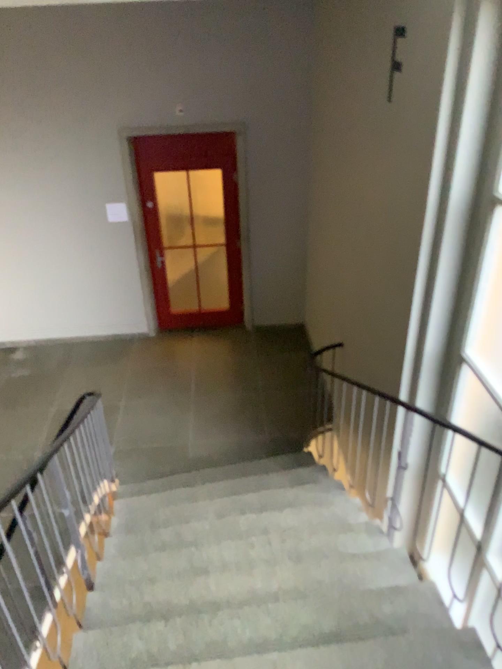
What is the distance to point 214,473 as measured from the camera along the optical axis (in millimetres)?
4363

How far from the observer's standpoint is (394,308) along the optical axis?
346 centimetres

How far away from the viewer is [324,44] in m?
4.87

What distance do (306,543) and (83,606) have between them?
3.85ft

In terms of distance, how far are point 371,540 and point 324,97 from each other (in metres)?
3.78

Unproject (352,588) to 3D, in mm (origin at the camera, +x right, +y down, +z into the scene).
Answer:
(479, 1212, 2539)

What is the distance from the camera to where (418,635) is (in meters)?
2.16

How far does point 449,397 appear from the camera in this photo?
3125 mm

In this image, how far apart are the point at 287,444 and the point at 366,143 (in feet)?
8.53

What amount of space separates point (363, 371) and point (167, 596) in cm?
220

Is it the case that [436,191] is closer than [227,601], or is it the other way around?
[227,601]

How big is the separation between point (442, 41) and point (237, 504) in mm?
2897

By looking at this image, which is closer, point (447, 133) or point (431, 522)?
point (447, 133)

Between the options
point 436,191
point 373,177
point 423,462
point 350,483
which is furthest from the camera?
point 350,483

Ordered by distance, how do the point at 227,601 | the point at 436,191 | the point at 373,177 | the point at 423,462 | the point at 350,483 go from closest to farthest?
the point at 227,601, the point at 436,191, the point at 423,462, the point at 373,177, the point at 350,483

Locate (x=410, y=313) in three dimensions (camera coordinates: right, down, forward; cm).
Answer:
(90, -8, 307)

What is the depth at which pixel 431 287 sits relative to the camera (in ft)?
9.82

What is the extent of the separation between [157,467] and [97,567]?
160 centimetres

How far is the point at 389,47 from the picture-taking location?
10.4 ft

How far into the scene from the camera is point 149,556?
3.02 metres

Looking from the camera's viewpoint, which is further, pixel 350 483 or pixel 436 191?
pixel 350 483

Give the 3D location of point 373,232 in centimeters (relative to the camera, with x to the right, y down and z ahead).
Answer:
(84, -64, 372)

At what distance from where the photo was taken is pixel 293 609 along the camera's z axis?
242 centimetres
